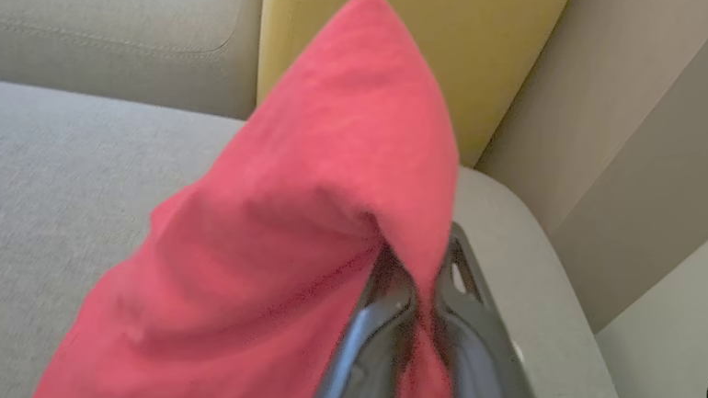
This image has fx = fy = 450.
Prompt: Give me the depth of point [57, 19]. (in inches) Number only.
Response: 20.6

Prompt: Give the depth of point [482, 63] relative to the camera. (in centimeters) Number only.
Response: 50.3

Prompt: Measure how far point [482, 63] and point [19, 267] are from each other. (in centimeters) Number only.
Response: 44.6

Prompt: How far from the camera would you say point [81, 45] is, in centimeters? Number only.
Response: 52.4

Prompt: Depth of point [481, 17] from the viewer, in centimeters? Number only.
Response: 46.4

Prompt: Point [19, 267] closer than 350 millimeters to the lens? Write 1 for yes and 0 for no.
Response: 1

